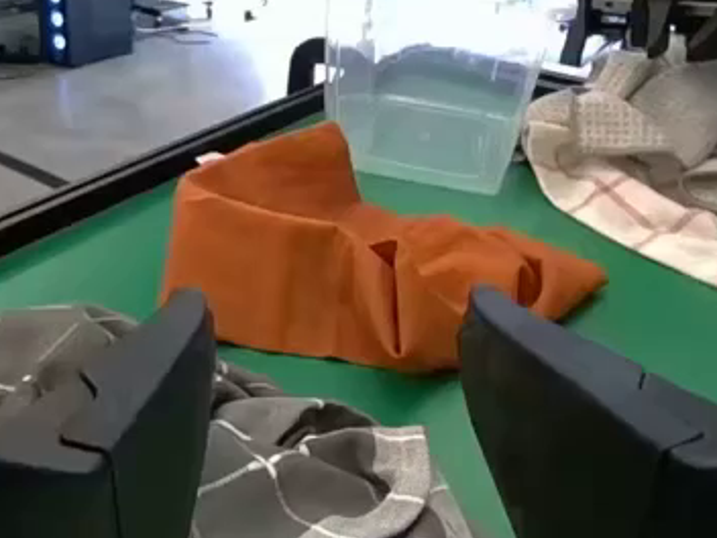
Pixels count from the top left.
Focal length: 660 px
Answer farther or closer: relative to the camera, which way must the rust orange towel located at column 333, row 280 move to reach the grey plaid towel located at column 322, row 490?
closer
If the gripper has to reach the grey plaid towel located at column 322, row 490, which way should it move vertically in the image, up or down?
down
Down or up: in the picture, where is the grey plaid towel located at column 322, row 490 compared with the rust orange towel located at column 333, row 280?
down
